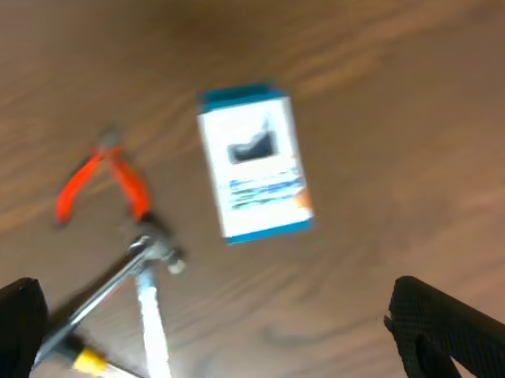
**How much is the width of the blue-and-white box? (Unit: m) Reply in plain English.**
The width across the blue-and-white box works out to 0.085m.

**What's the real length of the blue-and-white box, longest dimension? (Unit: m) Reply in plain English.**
Based on the photo, the length of the blue-and-white box is estimated at 0.149m.

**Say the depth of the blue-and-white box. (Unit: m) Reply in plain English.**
From the viewpoint of this photo, the blue-and-white box is 0.342m away.

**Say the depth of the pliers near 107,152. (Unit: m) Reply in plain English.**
The range from the camera to the pliers near 107,152 is 0.351m.

